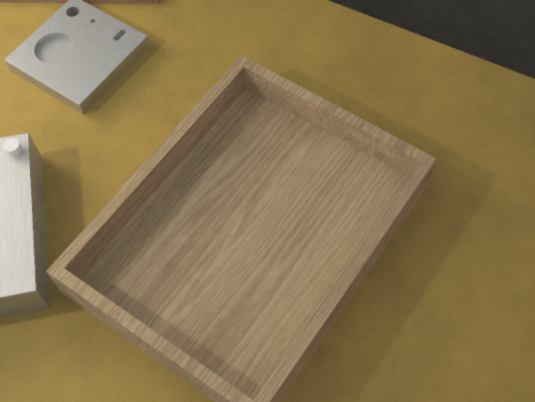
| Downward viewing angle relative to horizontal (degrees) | 61 |
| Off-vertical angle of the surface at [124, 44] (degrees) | 90 |
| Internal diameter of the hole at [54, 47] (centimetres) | 3.4 |
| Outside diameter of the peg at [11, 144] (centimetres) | 1.2 |
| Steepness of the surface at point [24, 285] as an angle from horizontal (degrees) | 0 |
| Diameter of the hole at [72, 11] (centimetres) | 1.2 |
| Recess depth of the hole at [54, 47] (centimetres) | 0.5 |
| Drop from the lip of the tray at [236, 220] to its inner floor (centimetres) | 2.7 |
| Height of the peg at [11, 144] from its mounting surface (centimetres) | 0.7 |
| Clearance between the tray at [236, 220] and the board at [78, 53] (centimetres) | 9.1 |
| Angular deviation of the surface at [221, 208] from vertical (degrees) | 90 |
